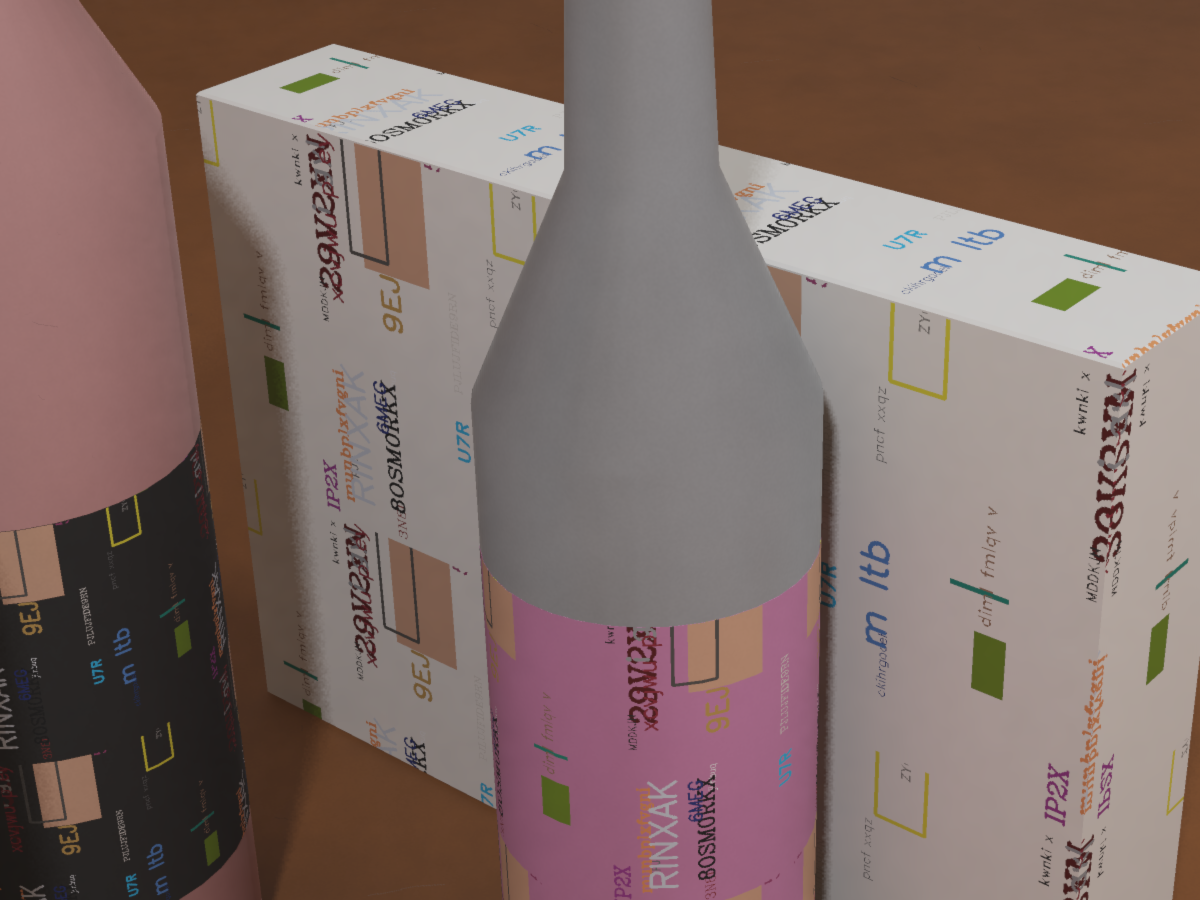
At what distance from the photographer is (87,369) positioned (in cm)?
49.8

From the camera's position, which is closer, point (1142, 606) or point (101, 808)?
point (1142, 606)

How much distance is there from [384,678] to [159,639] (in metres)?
0.145

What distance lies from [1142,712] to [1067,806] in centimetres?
2.9

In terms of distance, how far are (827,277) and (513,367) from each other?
0.080 meters

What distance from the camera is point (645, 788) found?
19.35 inches

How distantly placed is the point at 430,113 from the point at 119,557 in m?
0.156

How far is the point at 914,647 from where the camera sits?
20.78 inches

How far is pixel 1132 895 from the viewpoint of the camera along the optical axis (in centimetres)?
55.2

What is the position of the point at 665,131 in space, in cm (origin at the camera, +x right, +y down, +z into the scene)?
(1.3, -6.3, 44.5)

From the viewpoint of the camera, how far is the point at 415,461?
62.5 cm

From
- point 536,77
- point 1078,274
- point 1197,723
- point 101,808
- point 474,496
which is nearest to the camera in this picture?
point 1078,274

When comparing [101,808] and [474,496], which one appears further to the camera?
[474,496]

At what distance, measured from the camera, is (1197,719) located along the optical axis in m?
0.693

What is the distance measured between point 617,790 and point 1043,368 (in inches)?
5.07

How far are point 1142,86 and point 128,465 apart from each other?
814 millimetres

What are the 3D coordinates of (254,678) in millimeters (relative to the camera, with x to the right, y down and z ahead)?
(-111, 74, 729)

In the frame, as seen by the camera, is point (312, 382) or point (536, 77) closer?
point (312, 382)

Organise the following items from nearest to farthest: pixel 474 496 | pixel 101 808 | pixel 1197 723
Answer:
pixel 101 808
pixel 474 496
pixel 1197 723

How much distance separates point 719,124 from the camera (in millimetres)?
1168

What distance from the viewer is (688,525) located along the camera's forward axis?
0.461 metres

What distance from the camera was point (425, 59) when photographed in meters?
1.275

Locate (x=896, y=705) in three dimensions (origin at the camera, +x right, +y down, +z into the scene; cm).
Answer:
(7.1, 6.1, 53.9)
